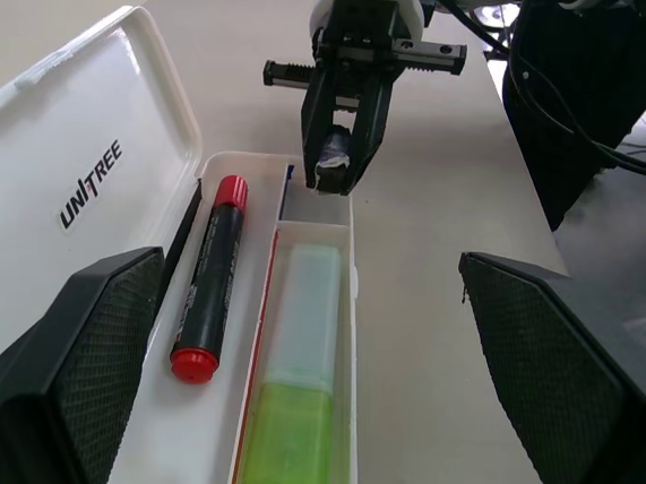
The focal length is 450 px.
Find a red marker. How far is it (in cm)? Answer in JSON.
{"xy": [199, 336], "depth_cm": 17.3}
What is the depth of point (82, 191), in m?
0.17
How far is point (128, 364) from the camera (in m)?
0.08
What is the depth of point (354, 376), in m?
0.17
